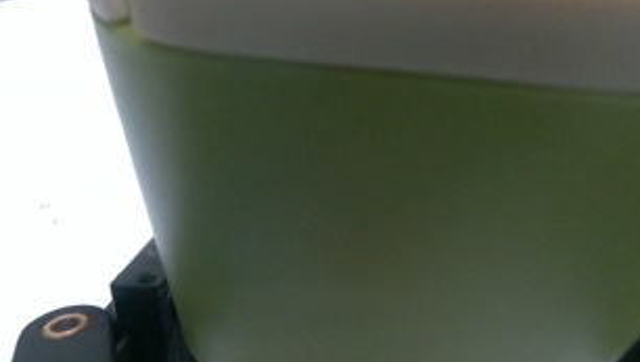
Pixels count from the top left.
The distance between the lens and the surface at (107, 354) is 6.1 cm.
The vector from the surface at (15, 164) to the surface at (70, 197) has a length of 3.8 cm.
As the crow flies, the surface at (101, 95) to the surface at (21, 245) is 10.7 cm.
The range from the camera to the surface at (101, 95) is 24.9 cm.
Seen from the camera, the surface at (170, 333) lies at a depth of 7.4 cm.
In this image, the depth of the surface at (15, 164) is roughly 20.3 cm.
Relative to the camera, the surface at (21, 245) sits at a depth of 16.9 cm.
